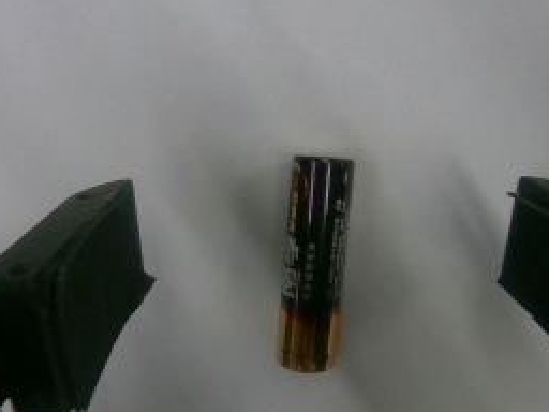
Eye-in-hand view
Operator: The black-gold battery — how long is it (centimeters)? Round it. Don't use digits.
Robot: five centimetres
